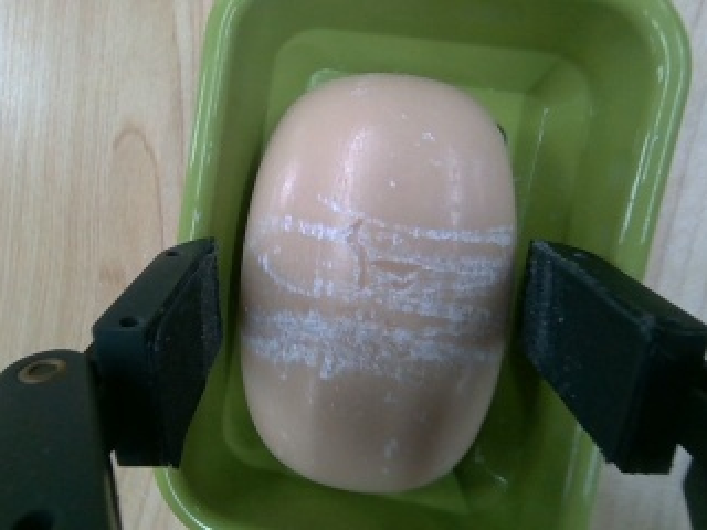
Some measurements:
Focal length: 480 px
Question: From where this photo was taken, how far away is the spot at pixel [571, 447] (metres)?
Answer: I'd estimate 0.089 metres.

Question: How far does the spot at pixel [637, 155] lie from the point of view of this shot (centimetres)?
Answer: Estimated at 8.9 centimetres.

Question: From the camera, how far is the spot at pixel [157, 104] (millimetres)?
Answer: Around 134 millimetres.

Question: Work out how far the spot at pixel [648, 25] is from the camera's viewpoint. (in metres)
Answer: Approximately 0.087 metres.

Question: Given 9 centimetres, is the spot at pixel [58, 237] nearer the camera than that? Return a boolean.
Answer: false

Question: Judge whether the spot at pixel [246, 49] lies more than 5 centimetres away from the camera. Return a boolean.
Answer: true

